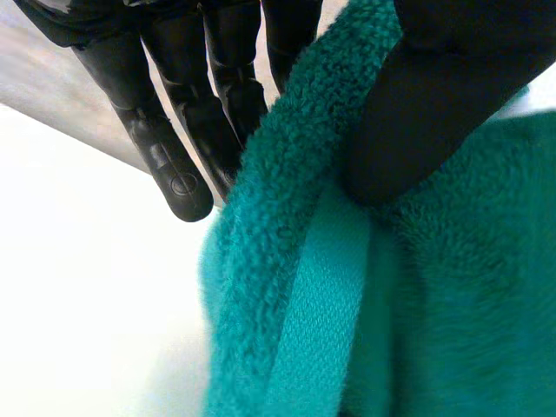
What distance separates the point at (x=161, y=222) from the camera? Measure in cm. 41.3
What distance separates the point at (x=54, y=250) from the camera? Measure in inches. 14.5
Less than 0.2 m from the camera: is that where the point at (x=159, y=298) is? No.
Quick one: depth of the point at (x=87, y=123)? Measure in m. 0.452
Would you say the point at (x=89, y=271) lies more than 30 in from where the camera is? No.
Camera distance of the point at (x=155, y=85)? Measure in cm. 45.3
